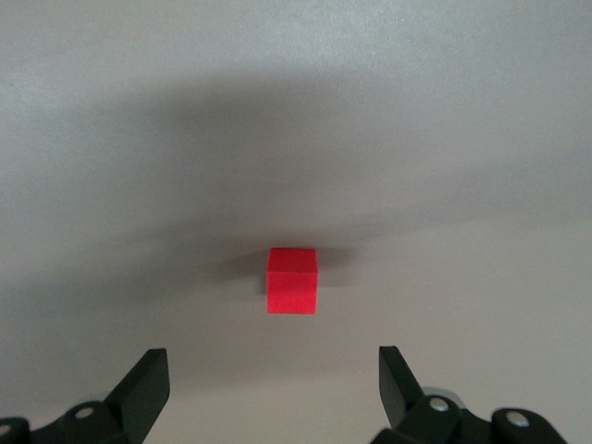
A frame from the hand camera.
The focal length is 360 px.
Is the separation between the red cube and the tool tip below 20 cm? -> yes
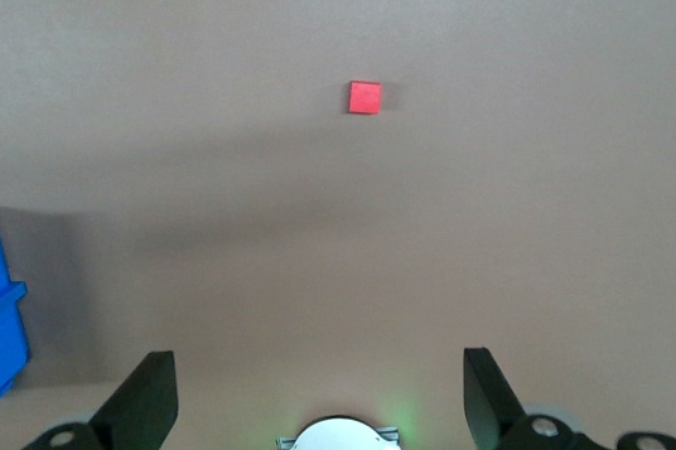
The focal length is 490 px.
Is the separation between the red cube and the tool tip below 67 cm? -> yes
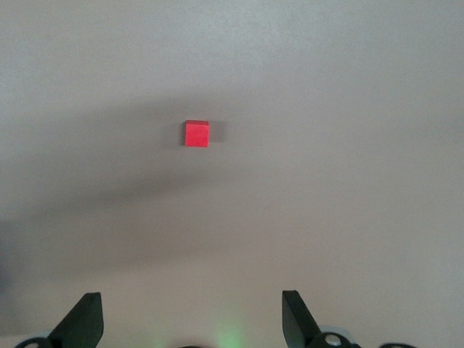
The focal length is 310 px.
Is the separation between the red cube at (196, 133) and the tool tip below 10 cm? -> no
